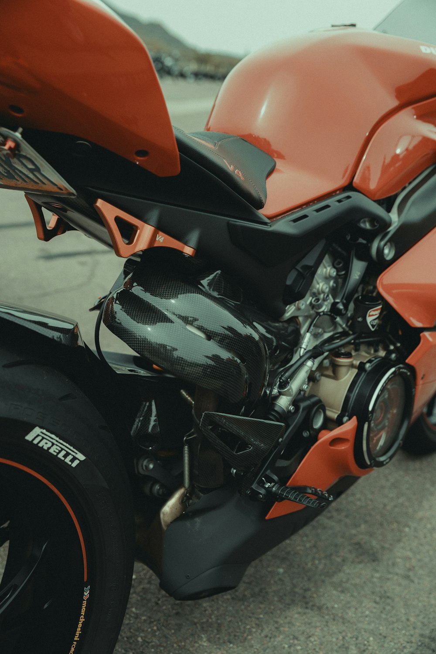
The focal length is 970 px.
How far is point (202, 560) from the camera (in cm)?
159.9
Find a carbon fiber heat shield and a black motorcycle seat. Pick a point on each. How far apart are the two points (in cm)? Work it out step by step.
Carbon fiber heat shield: pixel (189, 333), depth ≈ 146.2 cm
Black motorcycle seat: pixel (230, 162), depth ≈ 153.3 cm
Difference in the image plane ≈ 27.7 cm
Depth difference = 153.3 - 146.2 = 7.1 cm
Distance = sqrt(difference in the image plane^2 + depth difference^2) = sqrt(27.7^2 + 7.1^2) = 28.6 cm
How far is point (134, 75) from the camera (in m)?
1.27
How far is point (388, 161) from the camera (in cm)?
173.7
